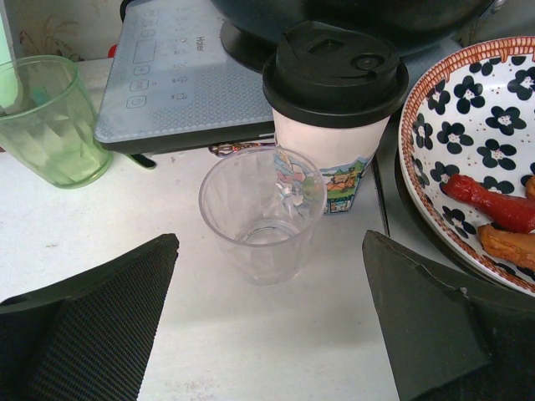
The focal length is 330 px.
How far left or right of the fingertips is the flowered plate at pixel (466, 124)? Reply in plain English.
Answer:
Maybe 160 mm to the right.
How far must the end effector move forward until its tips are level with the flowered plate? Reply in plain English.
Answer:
I'd say 129 mm.
